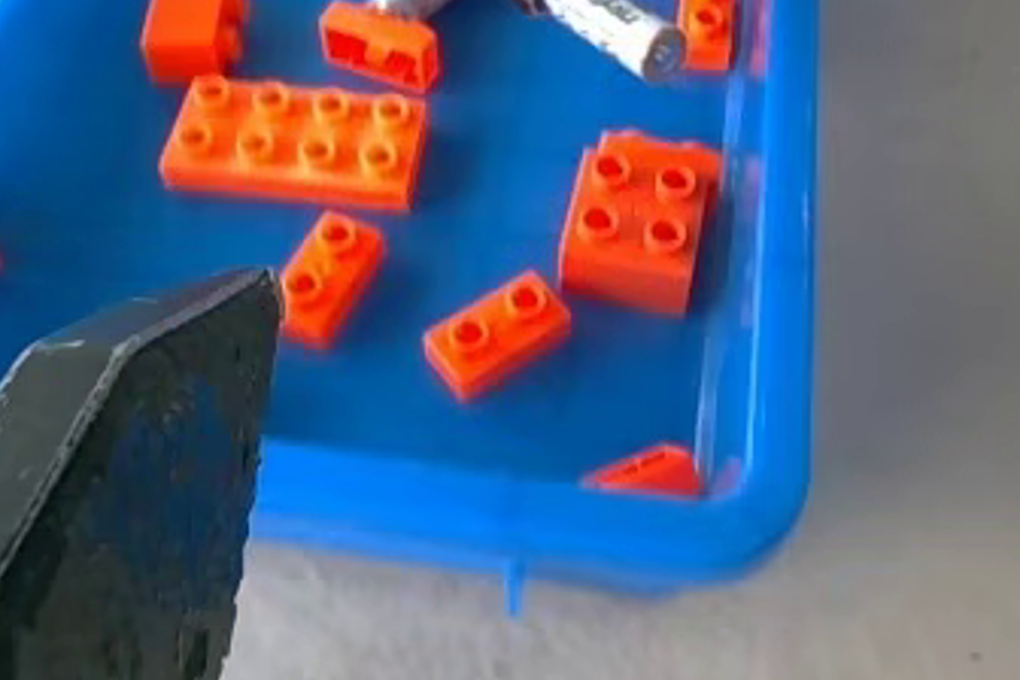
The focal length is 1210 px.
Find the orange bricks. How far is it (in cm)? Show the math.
Pixel: (295, 138)
Endpoints: (171, 131), (422, 155)
Size in the image = √((422 - 171)² + (155 - 131)²) = 252 px
Physical size ≈ 5.9 cm
Depth = focal length × physical size / size in the image = 1210 × 5.9 / 252 = 28.3 cm
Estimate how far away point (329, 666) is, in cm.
23.0
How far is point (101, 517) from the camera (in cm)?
6.7
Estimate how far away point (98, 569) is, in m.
0.066
